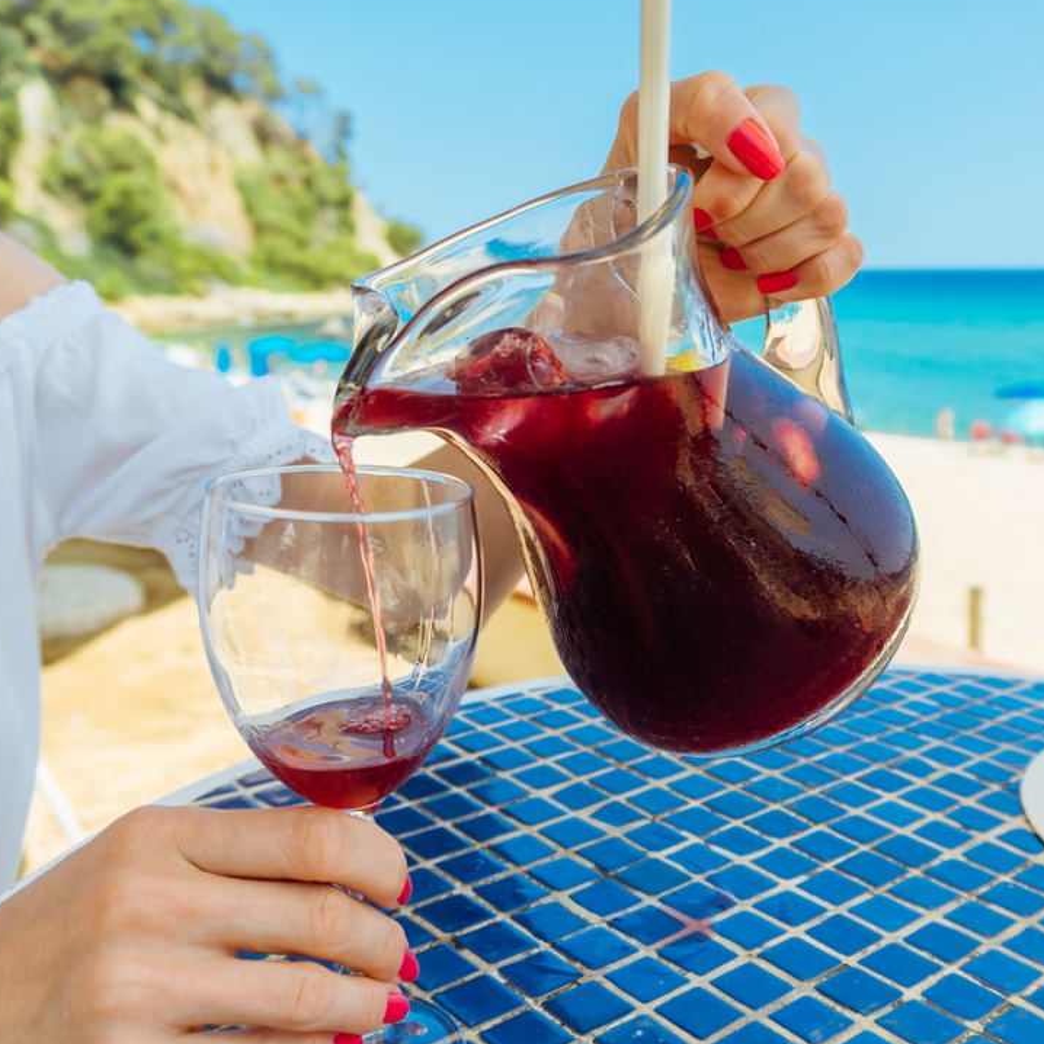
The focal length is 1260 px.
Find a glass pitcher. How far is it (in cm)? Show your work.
Location: (652, 463)
Endpoints: (450, 239), (855, 698)
Apparent span = √((855 - 450)² + (698 - 239)²) = 612 px
True span ≈ 16.8 cm
Depth = focal length · true span / apparent span = 1260 · 16.8 / 612 = 34.6 cm
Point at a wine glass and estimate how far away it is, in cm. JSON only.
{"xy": [348, 700], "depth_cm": 36.7}
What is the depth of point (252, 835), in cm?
33.3
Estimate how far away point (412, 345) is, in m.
0.314
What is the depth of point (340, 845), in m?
0.334
